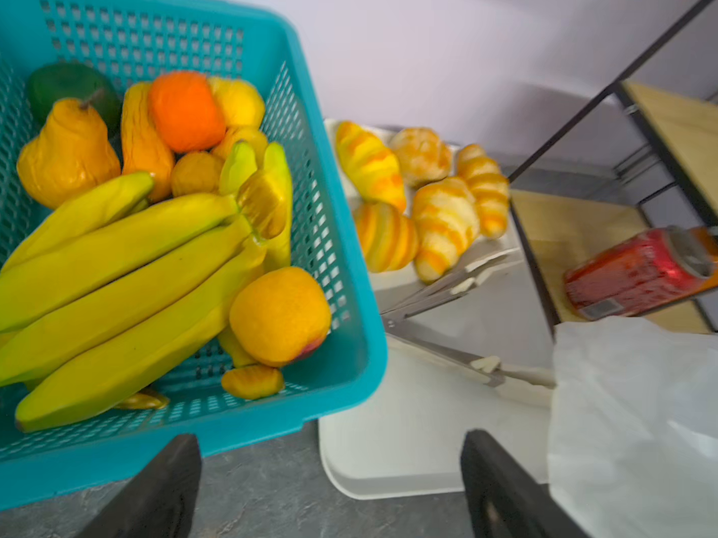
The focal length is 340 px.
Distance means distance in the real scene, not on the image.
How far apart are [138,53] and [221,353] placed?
27.7 centimetres

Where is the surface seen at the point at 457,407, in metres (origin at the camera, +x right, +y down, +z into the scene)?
(0.089, 0.121, 0.333)

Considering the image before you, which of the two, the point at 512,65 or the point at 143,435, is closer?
the point at 143,435

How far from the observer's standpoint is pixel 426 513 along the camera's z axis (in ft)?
0.945

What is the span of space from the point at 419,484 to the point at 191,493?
9.88 inches

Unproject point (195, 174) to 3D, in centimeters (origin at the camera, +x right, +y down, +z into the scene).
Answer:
(-14.2, -7.6, 27.9)

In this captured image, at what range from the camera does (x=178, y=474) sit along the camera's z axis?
77 millimetres

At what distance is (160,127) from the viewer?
0.917 feet

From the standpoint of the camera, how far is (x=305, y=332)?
8.55 inches

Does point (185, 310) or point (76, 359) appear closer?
point (76, 359)

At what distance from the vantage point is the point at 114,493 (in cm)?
21.5

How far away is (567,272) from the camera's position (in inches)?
17.77

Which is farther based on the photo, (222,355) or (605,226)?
(605,226)

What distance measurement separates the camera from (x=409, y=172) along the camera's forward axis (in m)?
0.415

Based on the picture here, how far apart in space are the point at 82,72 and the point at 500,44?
17.33 inches

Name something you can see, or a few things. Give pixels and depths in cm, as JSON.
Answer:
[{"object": "yellow-orange toy fruit", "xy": [279, 316], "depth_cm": 21.1}, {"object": "orange toy fruit", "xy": [187, 111], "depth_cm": 27.4}]

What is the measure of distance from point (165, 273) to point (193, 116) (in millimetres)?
141

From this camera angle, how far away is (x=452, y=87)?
45.1 cm
